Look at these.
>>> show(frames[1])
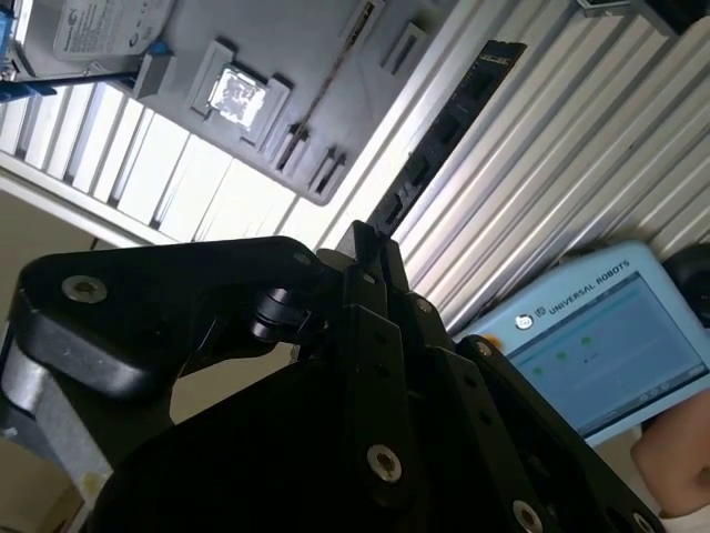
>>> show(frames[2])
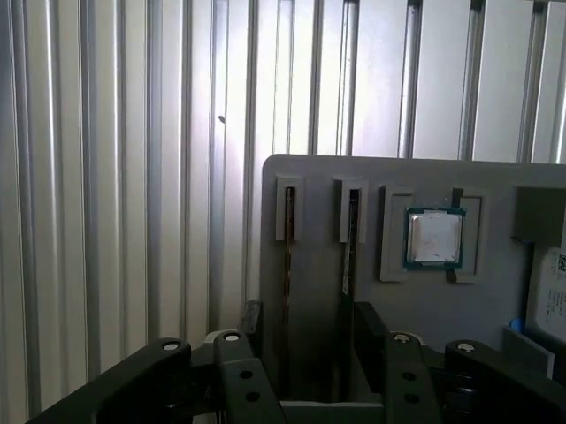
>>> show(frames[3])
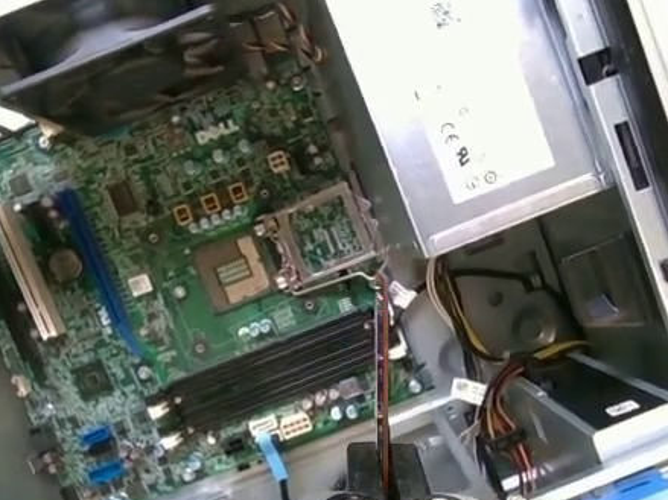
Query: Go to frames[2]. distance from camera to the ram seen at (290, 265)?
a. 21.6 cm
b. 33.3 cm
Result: a. 21.6 cm
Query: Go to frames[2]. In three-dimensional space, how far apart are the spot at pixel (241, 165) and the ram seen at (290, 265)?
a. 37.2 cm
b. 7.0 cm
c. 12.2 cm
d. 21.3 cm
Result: b. 7.0 cm
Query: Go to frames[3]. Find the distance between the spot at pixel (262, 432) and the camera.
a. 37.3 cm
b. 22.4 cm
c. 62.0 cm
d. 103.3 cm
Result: a. 37.3 cm
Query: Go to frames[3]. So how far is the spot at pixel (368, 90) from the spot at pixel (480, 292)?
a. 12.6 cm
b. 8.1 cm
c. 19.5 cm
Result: c. 19.5 cm
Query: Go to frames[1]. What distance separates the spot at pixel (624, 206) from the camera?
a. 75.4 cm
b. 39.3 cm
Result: b. 39.3 cm
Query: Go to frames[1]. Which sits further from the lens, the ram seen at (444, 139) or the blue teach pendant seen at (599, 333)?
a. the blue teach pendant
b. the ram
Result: a. the blue teach pendant
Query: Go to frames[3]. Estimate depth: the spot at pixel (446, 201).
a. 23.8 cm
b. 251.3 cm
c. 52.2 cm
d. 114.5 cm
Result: a. 23.8 cm
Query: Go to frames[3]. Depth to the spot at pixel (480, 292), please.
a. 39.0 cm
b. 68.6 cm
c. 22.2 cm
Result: a. 39.0 cm
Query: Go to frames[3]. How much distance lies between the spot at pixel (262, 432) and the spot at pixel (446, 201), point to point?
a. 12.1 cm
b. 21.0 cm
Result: b. 21.0 cm
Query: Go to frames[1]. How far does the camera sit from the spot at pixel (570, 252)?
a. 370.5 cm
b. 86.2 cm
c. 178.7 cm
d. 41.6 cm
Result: d. 41.6 cm
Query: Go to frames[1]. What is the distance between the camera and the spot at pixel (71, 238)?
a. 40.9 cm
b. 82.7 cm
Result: a. 40.9 cm
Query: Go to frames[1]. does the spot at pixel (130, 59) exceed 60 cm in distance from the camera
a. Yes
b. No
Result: b. No
